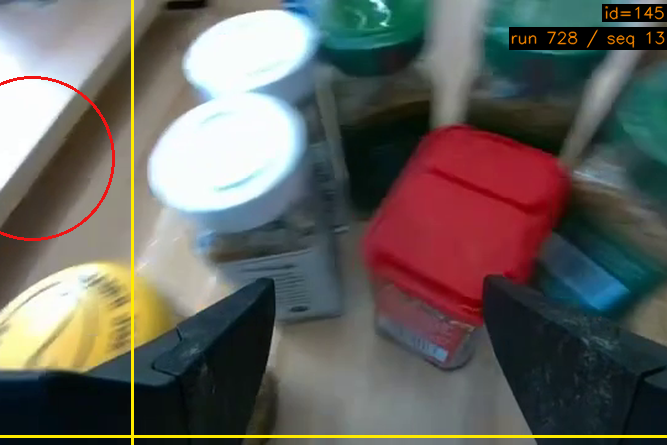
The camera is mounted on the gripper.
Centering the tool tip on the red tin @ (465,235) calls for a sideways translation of 31 millimetres to the right.
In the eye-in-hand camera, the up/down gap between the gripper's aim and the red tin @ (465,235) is 8 millimetres up.
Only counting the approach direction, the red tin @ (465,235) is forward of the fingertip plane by 24 millimetres.
